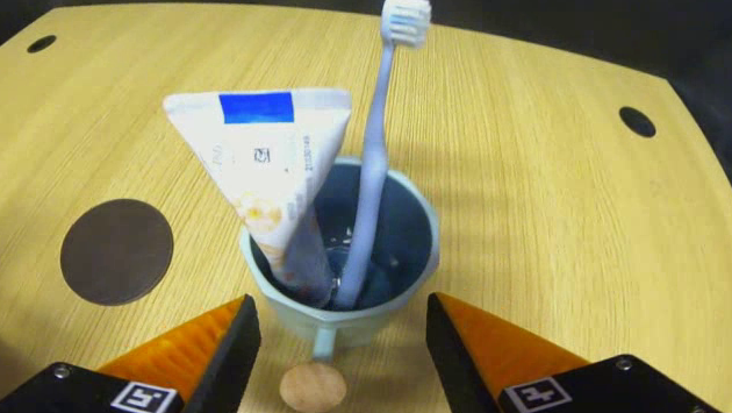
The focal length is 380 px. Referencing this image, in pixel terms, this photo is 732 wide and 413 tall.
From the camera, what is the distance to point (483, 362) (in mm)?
101

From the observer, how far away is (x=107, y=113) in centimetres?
26.1

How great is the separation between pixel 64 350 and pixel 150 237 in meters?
0.109

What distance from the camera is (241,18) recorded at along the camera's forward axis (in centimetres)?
36.6

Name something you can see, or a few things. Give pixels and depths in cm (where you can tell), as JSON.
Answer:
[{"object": "round wooden knob", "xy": [313, 386], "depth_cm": 9.2}, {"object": "wooden desktop", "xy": [519, 178], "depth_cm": 25.9}, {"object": "dark round coaster", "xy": [116, 250], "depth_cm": 19.8}, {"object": "light blue toothbrush", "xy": [374, 156]}, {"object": "white toothpaste tube", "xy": [270, 162], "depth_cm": 8.1}, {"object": "pale blue cup", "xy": [339, 320], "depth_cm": 10.9}]

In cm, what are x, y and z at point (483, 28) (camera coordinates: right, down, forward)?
(14.8, -23.4, 38.4)

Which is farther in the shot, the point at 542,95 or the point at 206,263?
the point at 542,95

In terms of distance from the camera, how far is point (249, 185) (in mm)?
83

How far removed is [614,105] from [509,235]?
0.240 meters

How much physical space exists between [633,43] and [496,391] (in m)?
0.500

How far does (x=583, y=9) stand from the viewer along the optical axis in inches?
12.85

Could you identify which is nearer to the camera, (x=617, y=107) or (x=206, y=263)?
(x=206, y=263)

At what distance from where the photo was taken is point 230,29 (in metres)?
0.348

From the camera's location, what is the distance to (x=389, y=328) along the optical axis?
0.196m

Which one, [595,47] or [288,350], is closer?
[288,350]

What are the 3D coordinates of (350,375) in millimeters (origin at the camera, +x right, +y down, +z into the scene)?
(-6, 102, 179)

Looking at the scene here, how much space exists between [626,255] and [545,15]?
1.043 feet

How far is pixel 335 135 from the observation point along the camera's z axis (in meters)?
0.082
